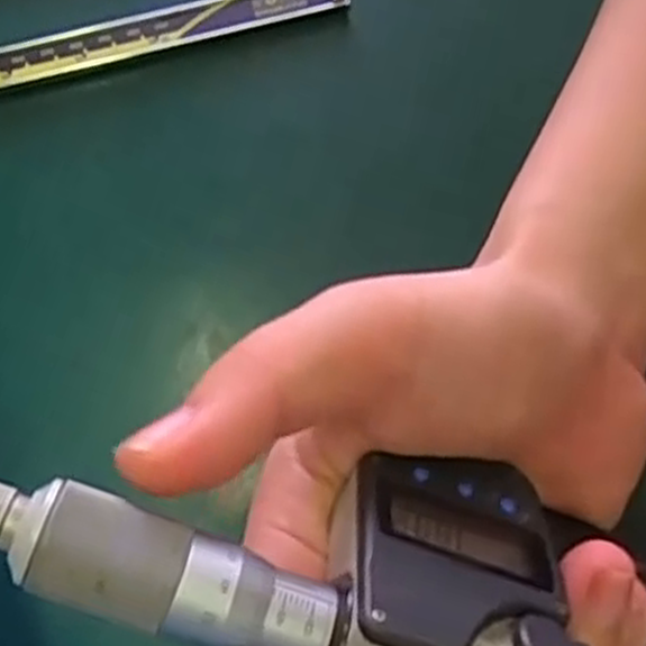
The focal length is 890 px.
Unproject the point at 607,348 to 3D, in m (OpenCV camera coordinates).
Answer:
(0.063, 0.005, 0.203)

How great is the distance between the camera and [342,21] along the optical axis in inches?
12.21

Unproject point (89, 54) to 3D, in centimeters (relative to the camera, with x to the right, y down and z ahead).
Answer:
(-8.0, -9.2, 29.3)

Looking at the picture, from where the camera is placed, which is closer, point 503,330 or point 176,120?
point 503,330

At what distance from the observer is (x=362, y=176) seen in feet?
1.006

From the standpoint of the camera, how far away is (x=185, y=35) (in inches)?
11.65

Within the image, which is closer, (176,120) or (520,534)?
(520,534)

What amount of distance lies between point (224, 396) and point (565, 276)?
0.083 metres

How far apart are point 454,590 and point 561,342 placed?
0.056 meters

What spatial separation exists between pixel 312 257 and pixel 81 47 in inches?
4.23

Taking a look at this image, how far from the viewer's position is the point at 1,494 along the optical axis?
162 millimetres

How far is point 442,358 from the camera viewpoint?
7.12 inches

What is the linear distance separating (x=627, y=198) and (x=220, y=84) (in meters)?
0.144

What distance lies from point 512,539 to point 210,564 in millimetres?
63

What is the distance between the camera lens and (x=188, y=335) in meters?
0.287

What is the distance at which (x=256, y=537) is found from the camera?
195mm

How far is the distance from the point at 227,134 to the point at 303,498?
142 mm

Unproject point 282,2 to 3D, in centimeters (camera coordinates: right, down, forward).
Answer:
(-1.4, -11.3, 30.2)

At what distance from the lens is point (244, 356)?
17.3cm

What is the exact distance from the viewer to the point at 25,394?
0.273m
